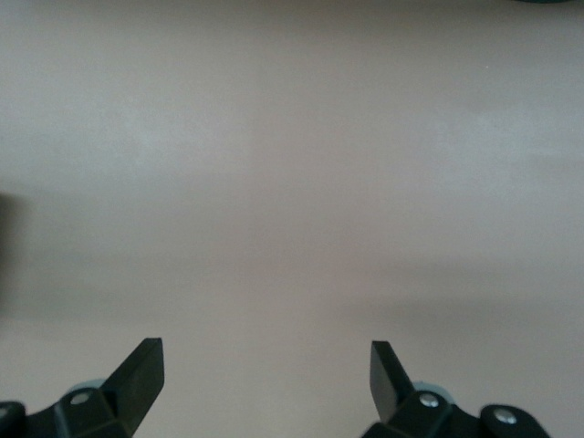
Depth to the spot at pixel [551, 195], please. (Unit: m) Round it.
The spot at pixel [551, 195] sits about 0.57 metres away.

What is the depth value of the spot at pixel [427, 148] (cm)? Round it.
That's 56 centimetres.

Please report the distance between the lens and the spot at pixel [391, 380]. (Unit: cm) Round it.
The spot at pixel [391, 380] sits about 12 centimetres away.

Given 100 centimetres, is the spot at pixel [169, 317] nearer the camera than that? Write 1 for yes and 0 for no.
1

